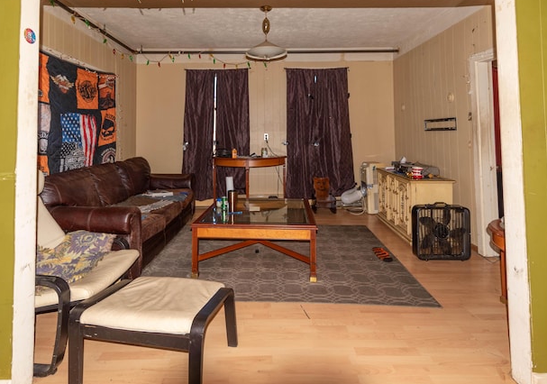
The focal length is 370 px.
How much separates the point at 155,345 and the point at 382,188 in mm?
4367

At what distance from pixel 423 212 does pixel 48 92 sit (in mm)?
3995

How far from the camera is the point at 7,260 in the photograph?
1.60 meters

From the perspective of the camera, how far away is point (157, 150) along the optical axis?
20.9 ft

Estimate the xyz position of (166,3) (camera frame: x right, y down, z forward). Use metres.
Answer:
(-1.20, -2.12, 4.10)

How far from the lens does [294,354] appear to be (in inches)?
76.4

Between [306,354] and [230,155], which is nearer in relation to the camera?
[306,354]

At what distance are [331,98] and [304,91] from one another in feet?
1.55

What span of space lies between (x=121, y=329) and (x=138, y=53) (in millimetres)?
5683

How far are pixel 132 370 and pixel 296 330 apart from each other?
2.99 ft

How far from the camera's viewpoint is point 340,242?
13.7 ft

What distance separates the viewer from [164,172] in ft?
21.1

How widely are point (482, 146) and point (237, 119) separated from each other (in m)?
3.77

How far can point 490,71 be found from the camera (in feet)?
12.3

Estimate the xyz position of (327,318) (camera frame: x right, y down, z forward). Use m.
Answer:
(0.34, 0.80, 2.35)

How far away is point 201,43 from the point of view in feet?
19.1

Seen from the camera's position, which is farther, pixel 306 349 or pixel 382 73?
pixel 382 73

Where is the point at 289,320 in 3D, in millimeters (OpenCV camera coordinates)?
(101, 807, 2322)

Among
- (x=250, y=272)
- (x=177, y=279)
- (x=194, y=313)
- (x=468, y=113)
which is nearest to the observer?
(x=194, y=313)

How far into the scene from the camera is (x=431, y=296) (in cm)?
270

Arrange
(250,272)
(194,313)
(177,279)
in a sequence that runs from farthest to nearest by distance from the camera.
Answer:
(250,272) > (177,279) > (194,313)

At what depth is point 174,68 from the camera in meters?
6.28

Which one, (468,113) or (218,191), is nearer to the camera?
(468,113)
